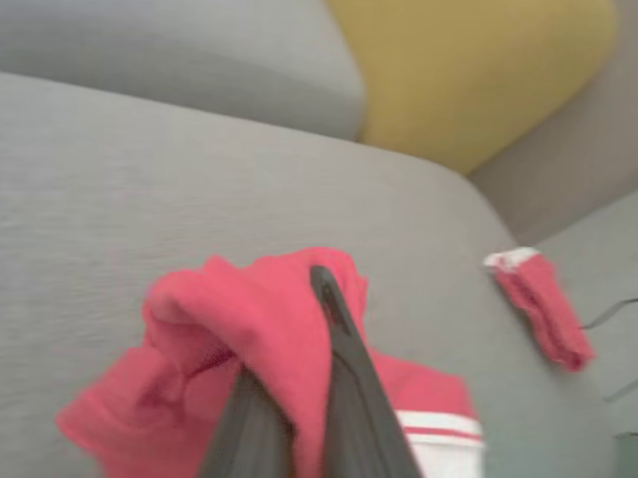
need distance the point at x=455, y=324 to the point at x=421, y=180
Report lengths in mm. Just the number.
211
Tell me how far into the scene the point at x=396, y=212 sits, measured from the camera. Report lengths in mm. Just the number.
413
Tell me: the point at x=197, y=106 or the point at x=455, y=324, which is nearer the camera?
point at x=455, y=324
Of the point at x=469, y=345 and the point at x=421, y=180, which has the smaller depth?
point at x=469, y=345
What is the depth value of the point at x=454, y=327, in mm? Just the number.
367
How far is the point at x=516, y=415 from me, looking through this camera, in mm? Just the number.
366
Can you measure the point at x=516, y=415 to the point at x=454, y=327, in mm? Just the number.
105
Tell me how far it is between the point at x=469, y=345 and the point at x=396, y=212. Report lengths in mm. Just the number.
151
